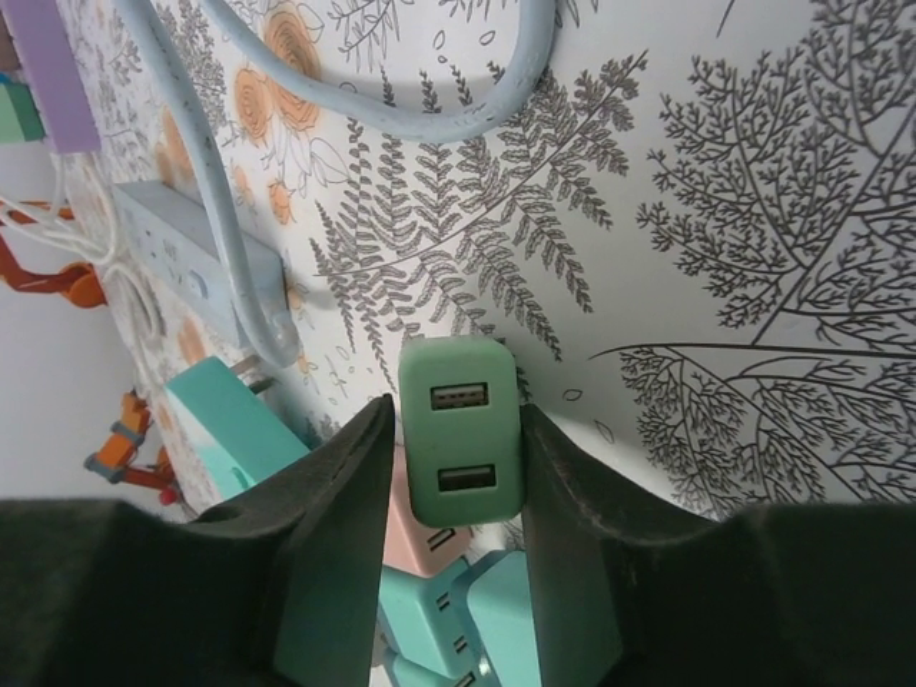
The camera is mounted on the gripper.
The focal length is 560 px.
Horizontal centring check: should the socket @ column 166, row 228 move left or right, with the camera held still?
right

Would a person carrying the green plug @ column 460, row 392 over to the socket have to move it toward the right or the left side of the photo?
left

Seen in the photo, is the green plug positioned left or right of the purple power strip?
right

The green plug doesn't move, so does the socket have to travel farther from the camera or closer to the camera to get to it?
closer

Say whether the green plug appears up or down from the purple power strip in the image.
down

